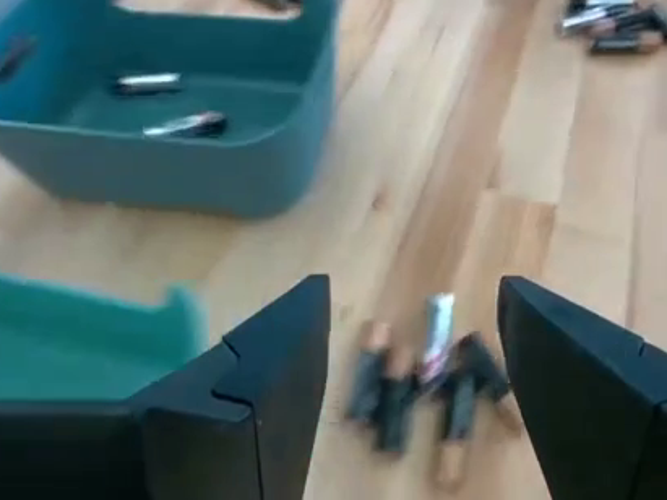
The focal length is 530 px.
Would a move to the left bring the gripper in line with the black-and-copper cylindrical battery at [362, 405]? Yes
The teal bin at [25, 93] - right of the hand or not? No
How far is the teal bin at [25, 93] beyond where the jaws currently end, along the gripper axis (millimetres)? 239 mm
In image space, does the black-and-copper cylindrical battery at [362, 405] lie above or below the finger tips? Below
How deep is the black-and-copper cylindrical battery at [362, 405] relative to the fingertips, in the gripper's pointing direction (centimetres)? 9.6 cm
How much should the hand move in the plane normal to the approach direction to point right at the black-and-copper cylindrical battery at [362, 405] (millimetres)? Left: 14 mm and down: 106 mm
